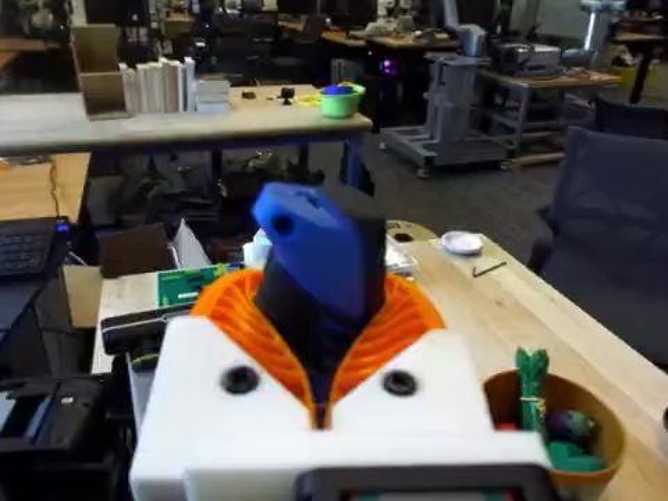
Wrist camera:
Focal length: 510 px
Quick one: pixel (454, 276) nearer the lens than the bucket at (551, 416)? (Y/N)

N

